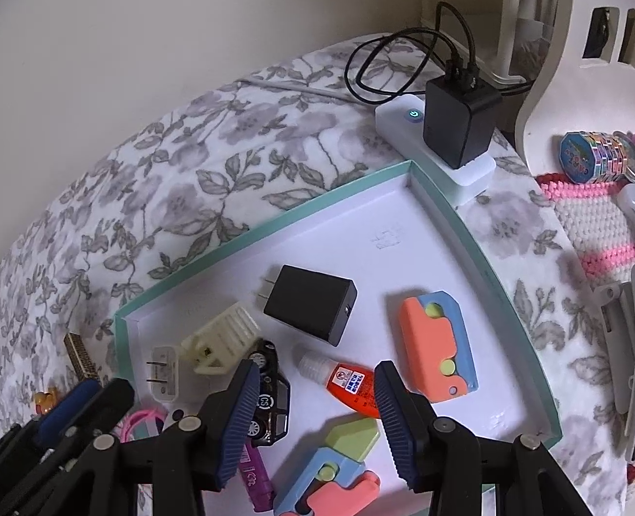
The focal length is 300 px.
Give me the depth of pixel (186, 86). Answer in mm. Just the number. 379
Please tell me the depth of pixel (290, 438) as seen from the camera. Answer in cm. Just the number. 18.2
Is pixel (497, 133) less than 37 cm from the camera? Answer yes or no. yes
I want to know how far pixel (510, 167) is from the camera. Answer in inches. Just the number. 9.1
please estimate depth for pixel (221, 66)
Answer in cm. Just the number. 37.6
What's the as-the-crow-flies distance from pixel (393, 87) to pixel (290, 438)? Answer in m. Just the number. 0.360
